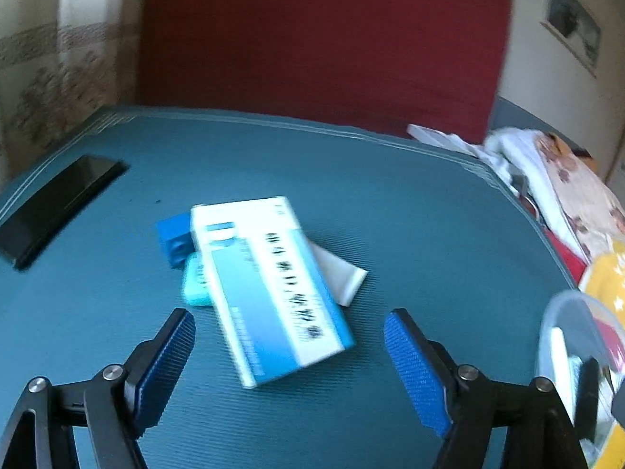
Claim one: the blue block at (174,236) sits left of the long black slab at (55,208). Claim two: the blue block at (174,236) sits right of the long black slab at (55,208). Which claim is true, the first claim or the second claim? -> The second claim
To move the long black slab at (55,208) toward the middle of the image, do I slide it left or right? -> Right
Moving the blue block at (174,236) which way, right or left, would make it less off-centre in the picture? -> Right
